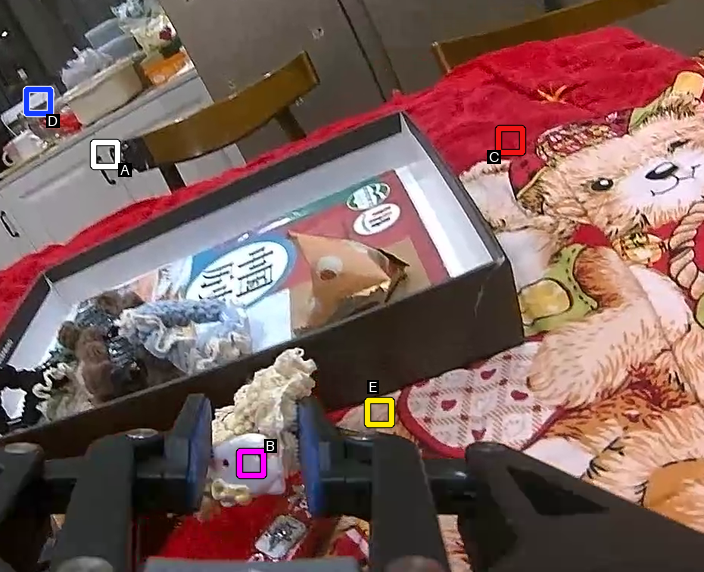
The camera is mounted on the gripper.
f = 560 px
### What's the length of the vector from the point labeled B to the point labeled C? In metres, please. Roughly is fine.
about 0.30 m

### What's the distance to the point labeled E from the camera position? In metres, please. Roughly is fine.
about 0.22 m

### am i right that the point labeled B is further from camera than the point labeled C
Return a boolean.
false

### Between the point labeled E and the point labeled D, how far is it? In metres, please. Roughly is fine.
about 2.20 m

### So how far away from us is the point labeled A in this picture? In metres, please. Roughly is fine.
about 1.72 m

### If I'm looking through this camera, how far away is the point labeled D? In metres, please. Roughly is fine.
about 1.89 m

